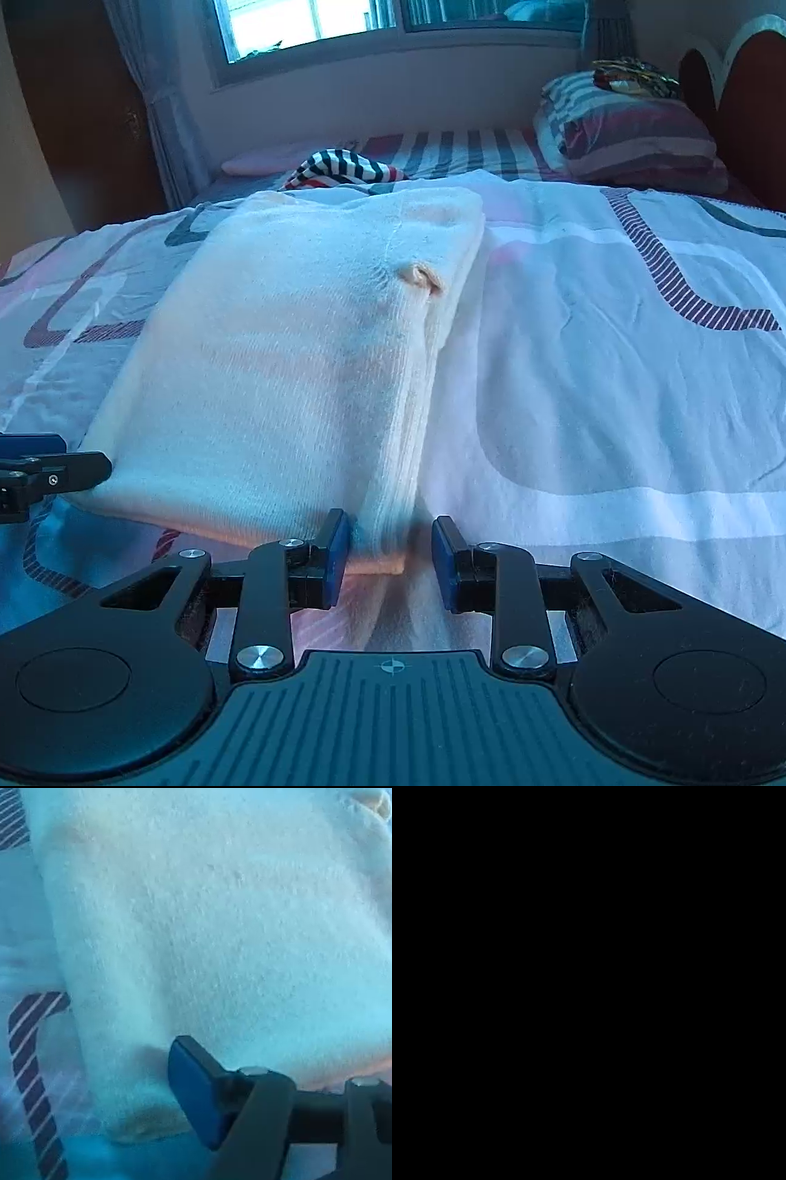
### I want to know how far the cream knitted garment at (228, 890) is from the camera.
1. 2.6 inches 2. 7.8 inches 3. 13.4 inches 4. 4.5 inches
2. 7.8 inches

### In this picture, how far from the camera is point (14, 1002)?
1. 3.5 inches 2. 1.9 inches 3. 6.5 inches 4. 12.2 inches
3. 6.5 inches

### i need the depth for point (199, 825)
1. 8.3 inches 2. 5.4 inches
1. 8.3 inches

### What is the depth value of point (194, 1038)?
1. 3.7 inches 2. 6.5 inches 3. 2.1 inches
2. 6.5 inches

